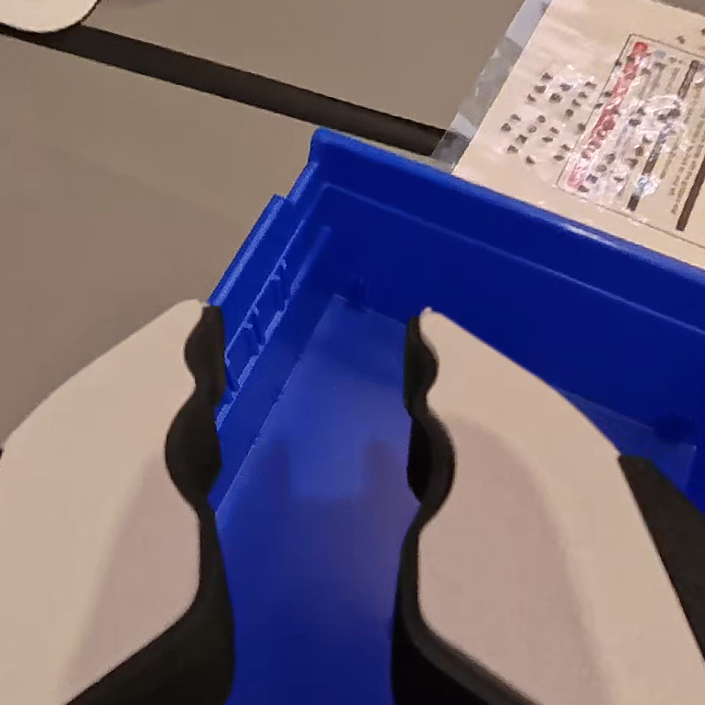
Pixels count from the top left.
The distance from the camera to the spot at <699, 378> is 305 millimeters.
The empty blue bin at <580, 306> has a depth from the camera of 301 millimeters.
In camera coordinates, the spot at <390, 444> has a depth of 338 millimeters.
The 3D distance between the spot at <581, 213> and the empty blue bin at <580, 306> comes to 114 millimeters.
